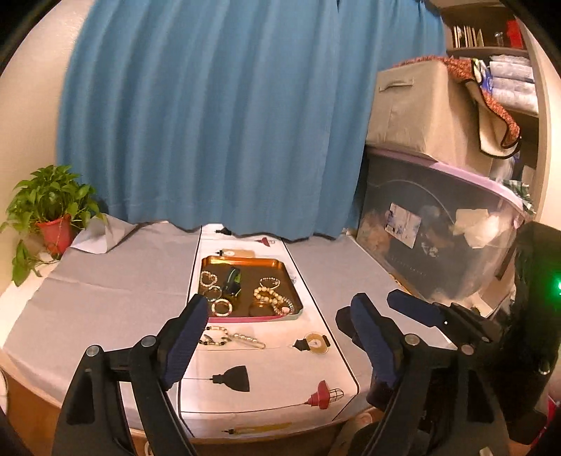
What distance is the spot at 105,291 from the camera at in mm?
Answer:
405 mm
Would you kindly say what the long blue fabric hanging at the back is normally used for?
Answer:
It is a curtain, normally used to cover a window or block light.
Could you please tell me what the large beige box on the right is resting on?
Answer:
The beige box is on top of a clear plastic storage bin.
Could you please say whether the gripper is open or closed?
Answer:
It is open.
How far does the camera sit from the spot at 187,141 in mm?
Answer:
626 mm
